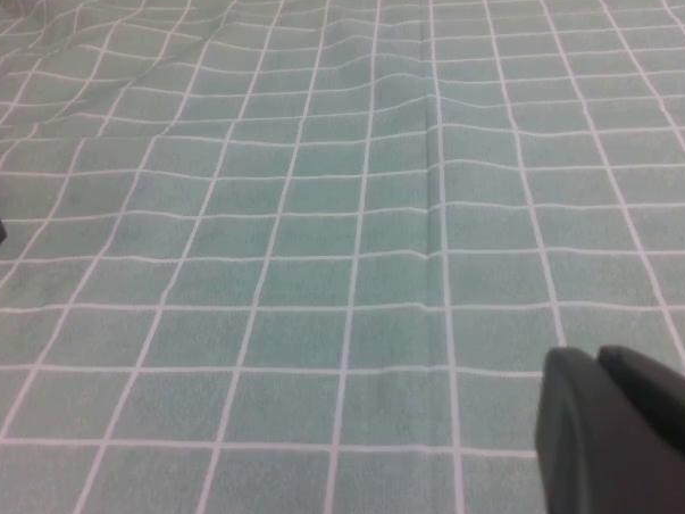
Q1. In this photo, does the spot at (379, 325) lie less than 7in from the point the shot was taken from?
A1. No.

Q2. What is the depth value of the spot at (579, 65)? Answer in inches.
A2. 19.7in.

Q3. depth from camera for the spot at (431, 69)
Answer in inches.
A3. 20.4in.

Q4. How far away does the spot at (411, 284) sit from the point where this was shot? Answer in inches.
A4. 13.2in.

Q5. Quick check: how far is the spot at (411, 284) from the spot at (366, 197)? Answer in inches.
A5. 3.2in.

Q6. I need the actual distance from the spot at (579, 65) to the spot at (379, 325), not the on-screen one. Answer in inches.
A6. 11.5in.

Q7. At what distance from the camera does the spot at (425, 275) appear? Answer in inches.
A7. 13.4in.

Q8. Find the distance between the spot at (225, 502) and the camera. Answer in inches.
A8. 9.9in.

